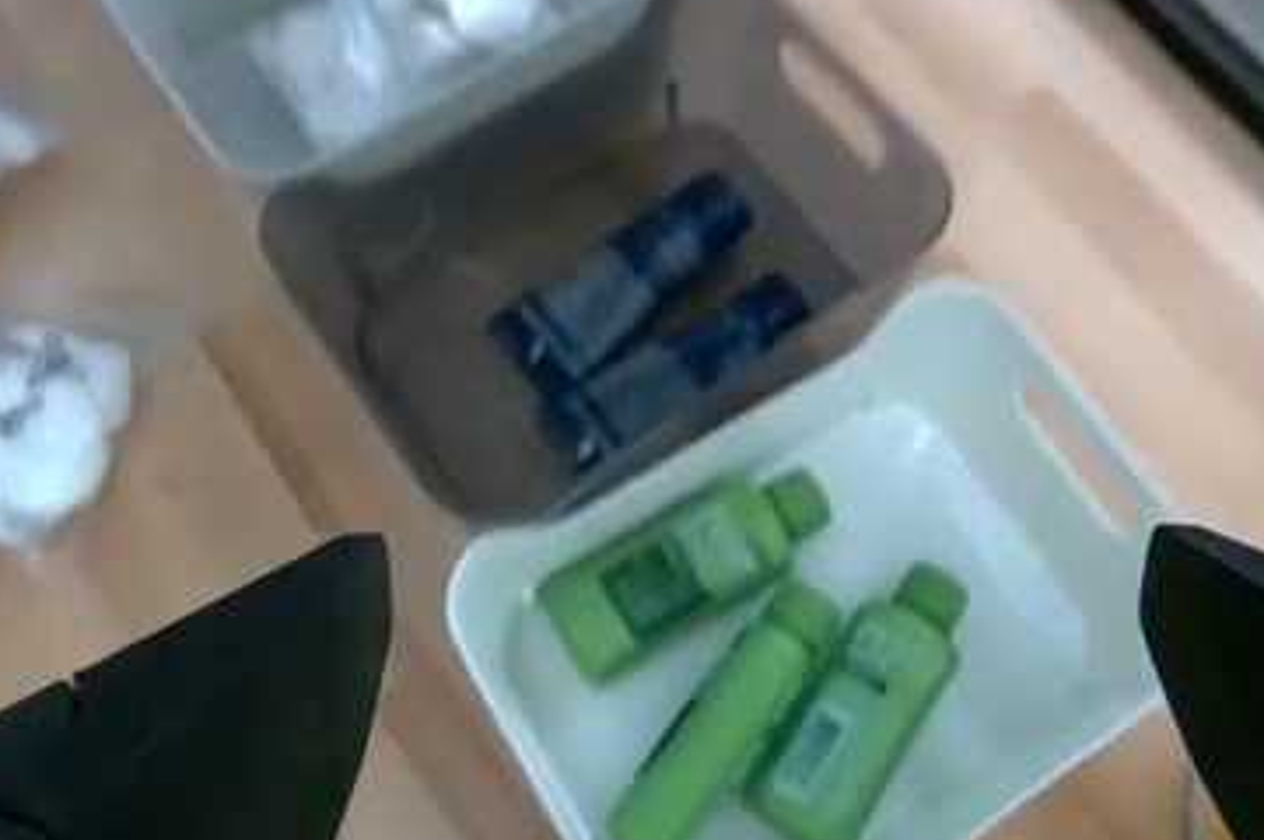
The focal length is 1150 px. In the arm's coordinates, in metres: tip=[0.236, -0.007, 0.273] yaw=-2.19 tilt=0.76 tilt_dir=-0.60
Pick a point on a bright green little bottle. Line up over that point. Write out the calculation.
Bright green little bottle: pixel (716, 736)
Where the gripper would land: (734, 798)
Error right in the image: about -0.005 m
Error up in the image: about 0.016 m
Image right, in the arm's axes = (cos(yaw), sin(yaw)) = (cos(-2.19), sin(-2.19)) = (-0.580, -0.814)
Image up, in the arm's axes = (-sin(yaw), cos(yaw)) = (0.814, -0.580)
Move = error right * image right + error up * image up = -0.005 * (-0.580, -0.814) + 0.016 * (0.814, -0.580) = (0.016, -0.005) m
Target = tip + move = (0.236, -0.007) + (0.016, -0.005) = (0.252, -0.012) m
Distance to move = sqrt(0.016^2 + (-0.005)^2) = 0.017 m
Lined up before moving (within 0.02 m)? 0.017 < 0.02, so yes
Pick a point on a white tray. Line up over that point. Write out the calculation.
White tray: pixel (919, 435)
Where the gripper would land: (734, 798)
Error right in the image: about 0.070 m
Error up in the image: about 0.127 m
Image right, in the arm's axes = (cos(yaw), sin(yaw)) = (cos(-2.19), sin(-2.19)) = (-0.580, -0.814)
Image up, in the arm's axes = (-sin(yaw), cos(yaw)) = (0.814, -0.580)
Move = error right * image right + error up * image up = 0.070 * (-0.580, -0.814) + 0.127 * (0.814, -0.580) = (0.063, -0.131) m
Target = tip + move = (0.236, -0.007) + (0.063, -0.131) = (0.299, -0.138) m
Distance to move = sqrt(0.063^2 + (-0.131)^2) = 0.145 m
Lined up before moving (within 0.02 m)? 0.145 >= 0.02, so no
